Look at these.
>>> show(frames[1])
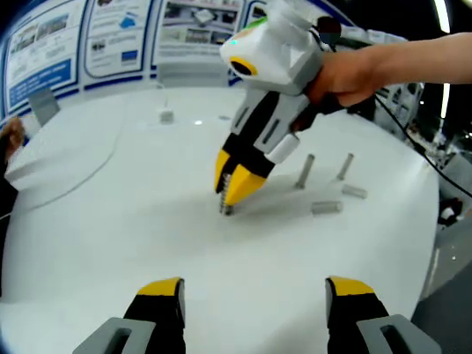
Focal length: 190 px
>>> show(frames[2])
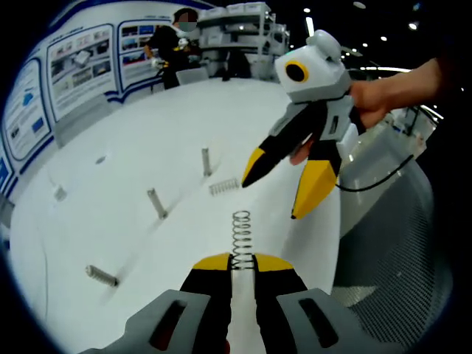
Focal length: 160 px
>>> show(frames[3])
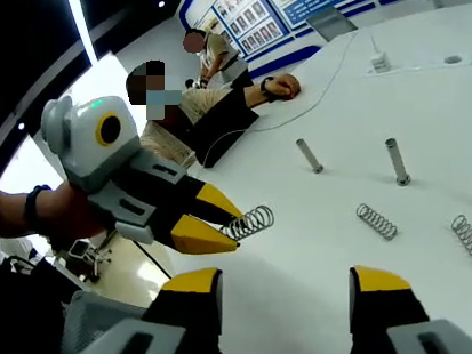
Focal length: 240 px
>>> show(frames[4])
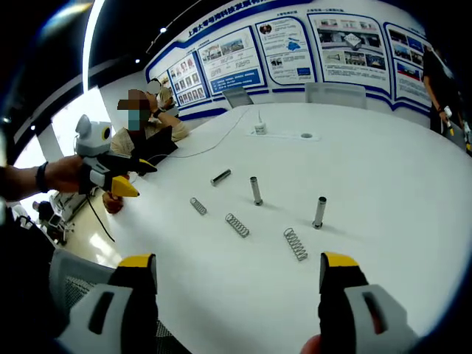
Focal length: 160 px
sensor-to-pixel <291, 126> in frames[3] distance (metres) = 0.522
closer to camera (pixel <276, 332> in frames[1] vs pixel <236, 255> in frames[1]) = pixel <276, 332> in frames[1]
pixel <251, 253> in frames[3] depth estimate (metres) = 0.310
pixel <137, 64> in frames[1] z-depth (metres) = 1.510
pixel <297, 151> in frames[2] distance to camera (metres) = 0.193
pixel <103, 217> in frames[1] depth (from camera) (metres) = 0.187
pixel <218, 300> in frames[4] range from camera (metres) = 0.161
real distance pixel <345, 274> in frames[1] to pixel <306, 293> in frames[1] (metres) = 0.060
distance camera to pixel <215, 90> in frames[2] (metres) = 0.894
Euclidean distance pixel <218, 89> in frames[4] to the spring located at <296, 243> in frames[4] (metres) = 2.912
